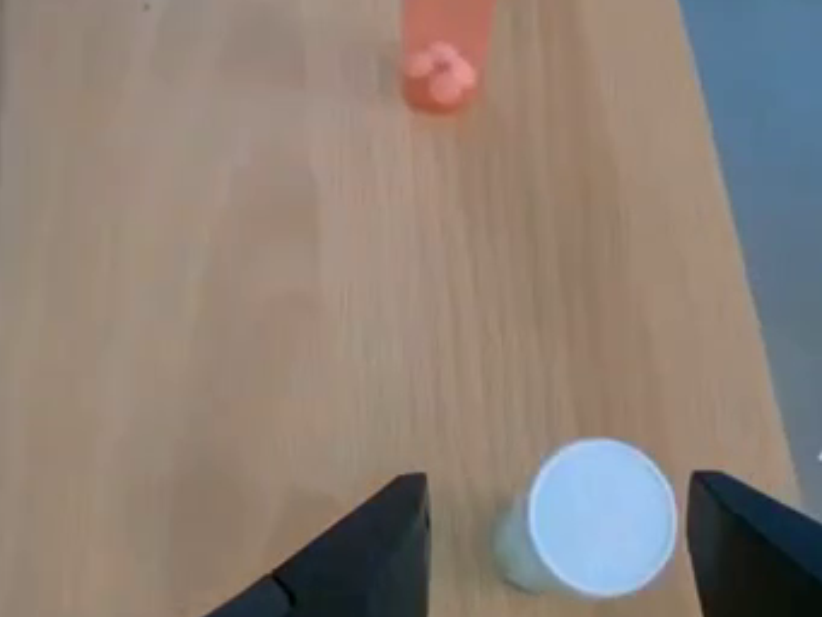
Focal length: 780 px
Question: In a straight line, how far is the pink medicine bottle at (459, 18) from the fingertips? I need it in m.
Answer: roughly 0.134 m

